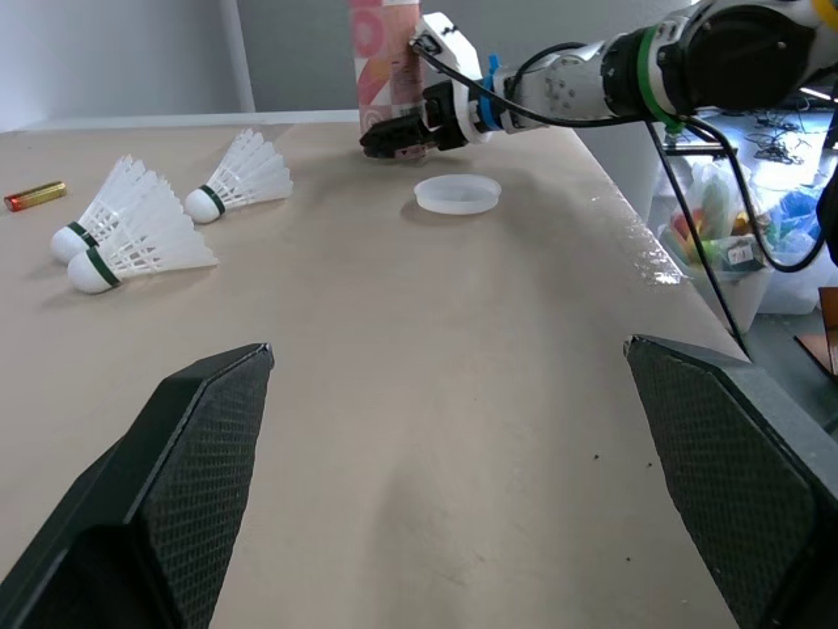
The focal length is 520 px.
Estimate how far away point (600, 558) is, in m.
0.152
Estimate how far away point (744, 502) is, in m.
0.067
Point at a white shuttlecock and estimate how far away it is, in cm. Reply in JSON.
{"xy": [252, 176], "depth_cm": 41.2}
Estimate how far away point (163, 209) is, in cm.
33.6
